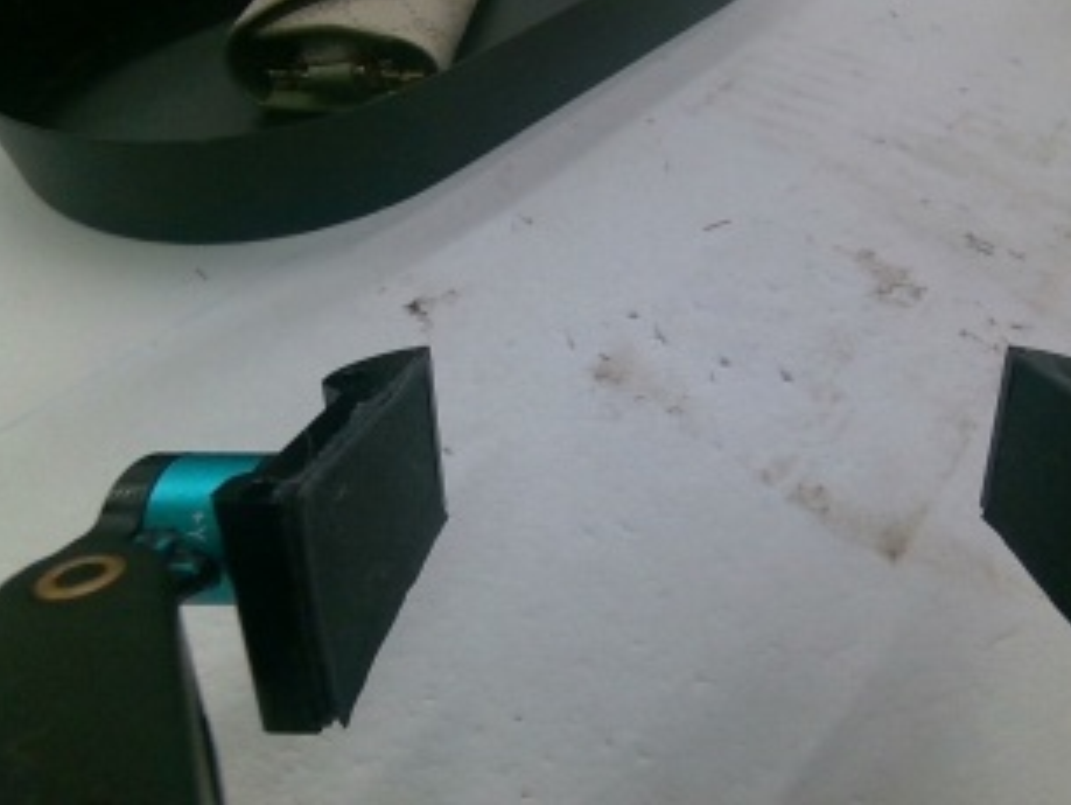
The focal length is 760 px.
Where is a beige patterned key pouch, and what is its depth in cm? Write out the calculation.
Location: (344, 29)
Edge pixels: (232, 38), (460, 38)
Apparent size = 460 − 232 = 228 px
Physical size ≈ 6.5 cm
Distance from the camera = focal length × physical size ÷ apparent size = 760 × 6.5 ÷ 228 = 21.7 cm
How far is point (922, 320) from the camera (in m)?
0.183
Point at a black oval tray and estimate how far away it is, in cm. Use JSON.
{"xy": [124, 120], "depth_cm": 23.1}
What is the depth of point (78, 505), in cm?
14.5
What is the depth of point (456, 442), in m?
0.157
